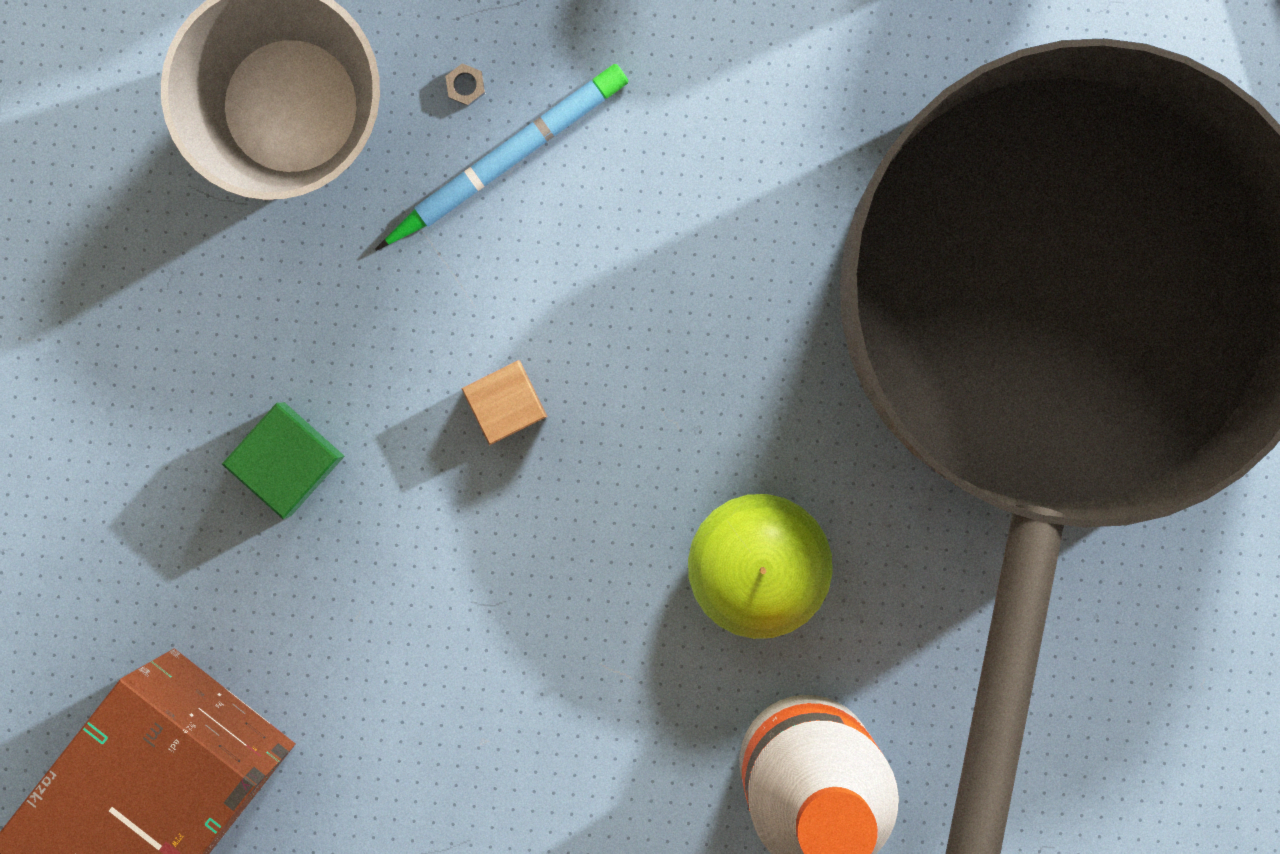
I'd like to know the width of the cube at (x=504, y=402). 0.03 m.
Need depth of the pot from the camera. 1.47 m.
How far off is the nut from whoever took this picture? 1.47 m.
